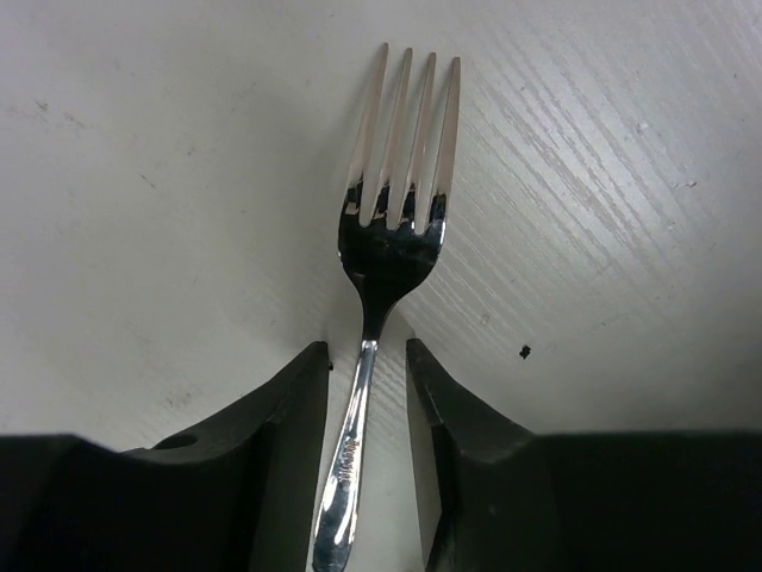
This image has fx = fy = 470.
Find the distance between the silver fork near (385, 261) and the camera. A rough figure will do. Reply in plain English.
Maybe 13 centimetres.
is it lined up with the silver fork near (385, 261) within 1 centimetre or not
True or false?
false
